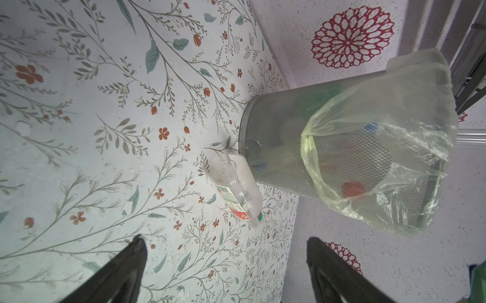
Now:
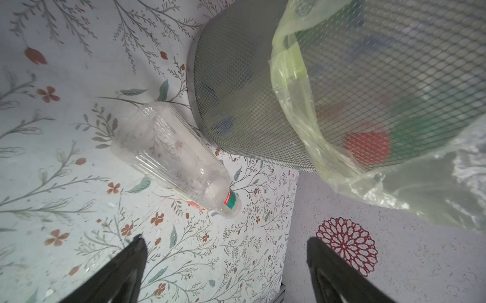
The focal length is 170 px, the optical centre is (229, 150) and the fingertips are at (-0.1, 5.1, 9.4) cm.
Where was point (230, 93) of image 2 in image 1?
[269, 149]
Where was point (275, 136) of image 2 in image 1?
[294, 176]
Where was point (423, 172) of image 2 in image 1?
[366, 200]
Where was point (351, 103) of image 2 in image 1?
[337, 166]
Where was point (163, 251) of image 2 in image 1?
[215, 246]
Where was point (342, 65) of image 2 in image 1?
[334, 149]
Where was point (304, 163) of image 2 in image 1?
[310, 193]
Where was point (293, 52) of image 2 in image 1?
[310, 139]
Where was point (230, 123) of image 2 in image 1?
[266, 165]
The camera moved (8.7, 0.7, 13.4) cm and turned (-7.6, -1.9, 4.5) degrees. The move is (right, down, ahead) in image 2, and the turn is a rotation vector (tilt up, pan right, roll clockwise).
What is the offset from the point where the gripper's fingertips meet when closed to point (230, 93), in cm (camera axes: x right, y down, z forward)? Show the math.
Same point in image 1: (269, 149)
Lens distortion: small
Without the rotation = (269, 149) rotated by (7.6, 1.9, -4.5) degrees = (274, 123)
Parallax in x = 274 - 230 = 44 px
Pixels from centre = 274 - 229 = 45 px
Depth = (focal length * move right - pixels from centre * move ahead) / parallax = (170 * 8.7 - 45 * 13.4) / 44 = (1479 - 603) / 44 = 876 / 44 = 19.9 cm
Right of the camera: about 0.2 cm
Down from the camera: about -6.2 cm
From the fingertips = (right, down, depth) - fingertips = (0.2, -6.2, 19.9) - (-0.1, 5.1, 9.4) = (0.3, -11.3, 10.5) cm
Between the fingers? no
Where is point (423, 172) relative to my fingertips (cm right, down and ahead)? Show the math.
Same point in image 1: (366, 200)
Lens distortion: small
Without the rotation = (366, 200) rotated by (7.6, 1.9, -4.5) degrees = (374, 166)
Parallax in x = 374 - 423 = -49 px
Pixels from centre = 374 - 229 = 145 px
Depth = (focal length * move right - pixels from centre * move ahead) / parallax = (170 * 8.7 - 145 * 13.4) / (-49) = (1479 - 1943) / (-49) = -464 / (-49) = 9.5 cm
Right of the camera = (x - centre x) * depth / focal length = (423 - 229) * 9.5 / 170 = 10.8 cm
Down from the camera = (y - centre y) * depth / focal length = (172 - 150) * 9.5 / 170 = 1.2 cm
From the fingertips = (right, down, depth) - fingertips = (10.8, 1.2, 9.5) - (-0.1, 5.1, 9.4) = (10.9, -3.9, 0.1) cm
Between the fingers? no
